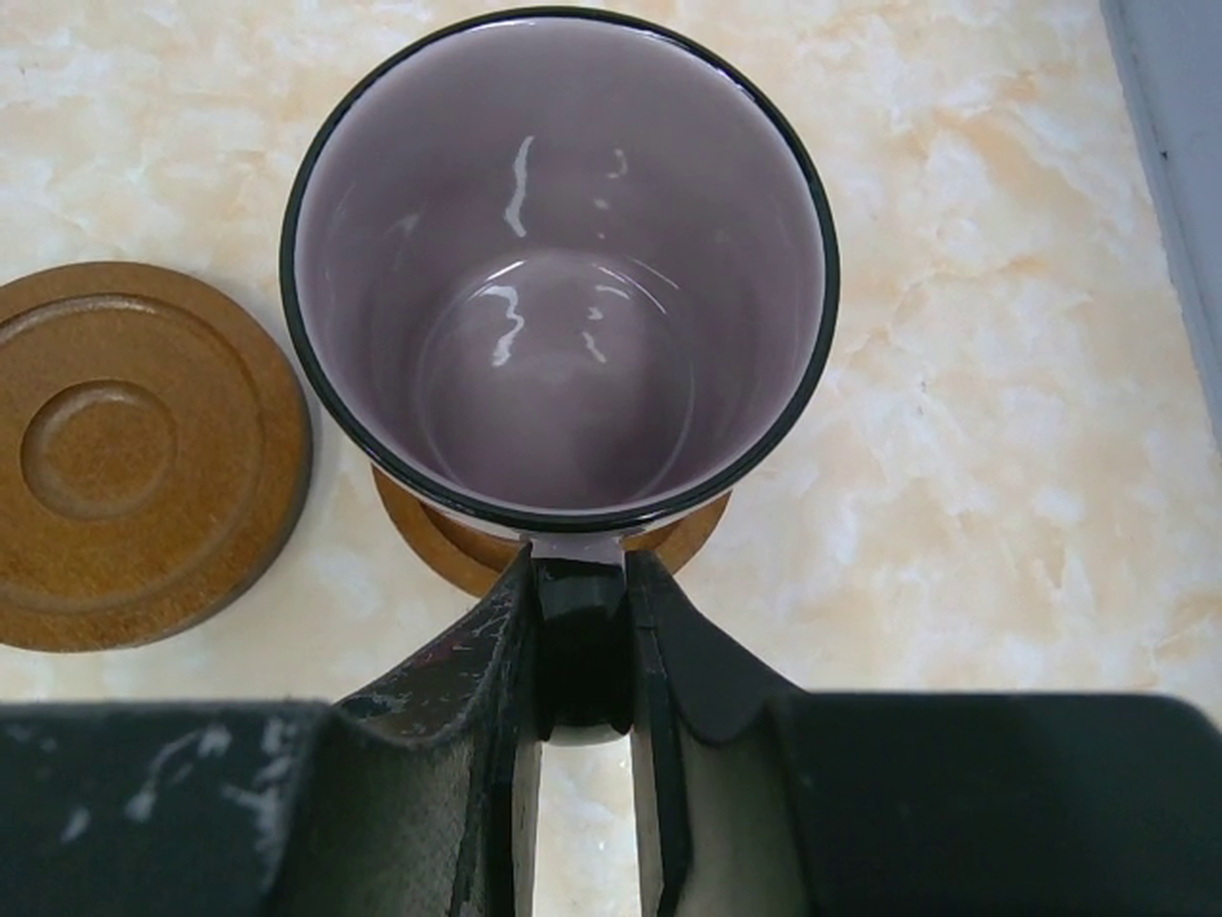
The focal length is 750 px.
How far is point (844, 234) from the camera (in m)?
0.26
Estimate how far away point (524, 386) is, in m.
0.17
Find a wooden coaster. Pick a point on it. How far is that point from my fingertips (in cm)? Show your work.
Where the fingertips would meet: at (592, 566), depth ≈ 14.9 cm
Wooden coaster: at (155, 421), depth ≈ 21.0 cm
Forward = object depth - fingertip depth = 21.0 - 14.9 = 6.1 cm
Right of the fingertips ≈ -12.5 cm
Down from the fingertips ≈ -3.2 cm
Straight-line distance = √(forward² + right² + down²) = √(6.1² + (-12.5)² + (-3.2)²) = 14.3 cm
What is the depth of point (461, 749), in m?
0.07
